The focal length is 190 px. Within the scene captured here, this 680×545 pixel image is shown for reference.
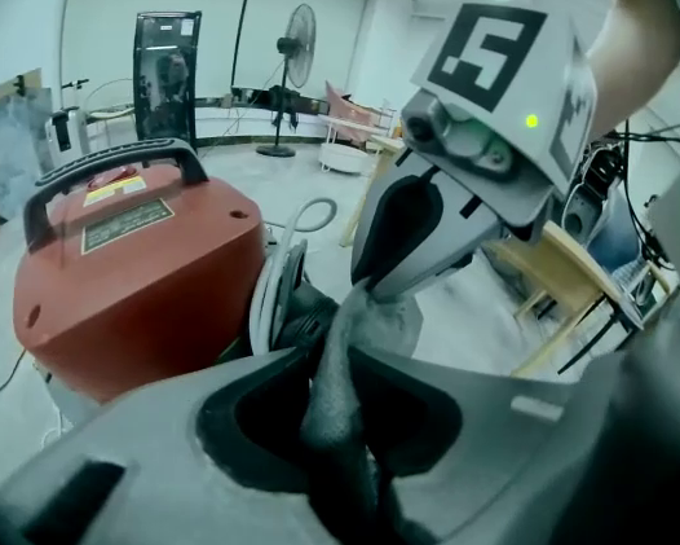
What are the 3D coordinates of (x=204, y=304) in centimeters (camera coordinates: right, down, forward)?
(-6.6, 1.7, 8.4)

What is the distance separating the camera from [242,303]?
0.354ft

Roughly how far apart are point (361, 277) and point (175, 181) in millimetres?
182

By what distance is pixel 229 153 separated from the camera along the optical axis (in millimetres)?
1477

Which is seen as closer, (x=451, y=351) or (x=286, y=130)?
(x=451, y=351)

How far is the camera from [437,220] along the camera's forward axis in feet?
0.348

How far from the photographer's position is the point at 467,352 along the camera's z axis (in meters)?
0.625

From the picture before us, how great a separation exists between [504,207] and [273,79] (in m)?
2.925

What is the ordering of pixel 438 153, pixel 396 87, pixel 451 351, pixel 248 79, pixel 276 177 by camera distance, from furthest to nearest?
pixel 396 87, pixel 248 79, pixel 276 177, pixel 451 351, pixel 438 153

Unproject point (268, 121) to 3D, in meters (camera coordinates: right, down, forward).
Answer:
(-0.839, -1.794, 1.827)

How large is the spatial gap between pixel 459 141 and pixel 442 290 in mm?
858

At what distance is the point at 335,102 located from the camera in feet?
6.434

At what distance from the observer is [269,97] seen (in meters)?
1.734

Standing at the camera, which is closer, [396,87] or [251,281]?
[251,281]

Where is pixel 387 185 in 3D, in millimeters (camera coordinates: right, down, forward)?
(37, -66, 140)

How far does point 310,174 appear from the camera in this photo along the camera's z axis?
146.7 centimetres

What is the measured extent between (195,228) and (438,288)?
2.993ft

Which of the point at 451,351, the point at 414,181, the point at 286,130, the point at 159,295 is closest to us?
the point at 159,295

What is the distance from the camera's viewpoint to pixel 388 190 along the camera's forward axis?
0.459ft

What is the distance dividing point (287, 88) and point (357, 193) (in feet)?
6.117

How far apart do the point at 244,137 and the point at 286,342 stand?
2.502m

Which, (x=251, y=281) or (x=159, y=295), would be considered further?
(x=251, y=281)

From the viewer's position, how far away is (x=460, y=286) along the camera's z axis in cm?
88.2
